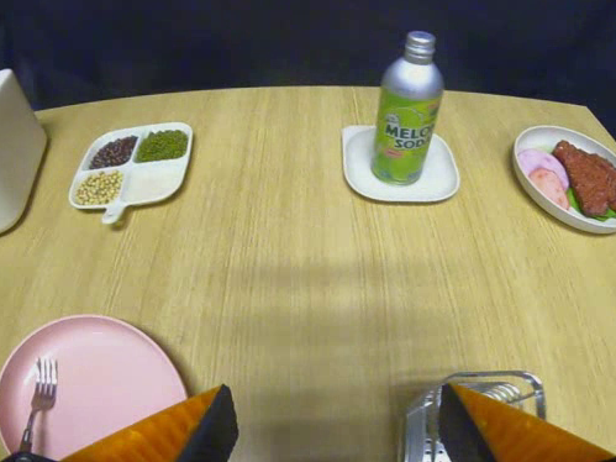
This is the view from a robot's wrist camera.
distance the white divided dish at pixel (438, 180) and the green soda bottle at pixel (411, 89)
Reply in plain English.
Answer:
Around 147mm, point to point.
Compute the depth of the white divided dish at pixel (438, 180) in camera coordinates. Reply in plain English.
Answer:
The camera is 453mm from the white divided dish at pixel (438, 180).
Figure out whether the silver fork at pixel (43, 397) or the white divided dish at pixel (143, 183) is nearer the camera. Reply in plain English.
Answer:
The silver fork is closer to the camera.
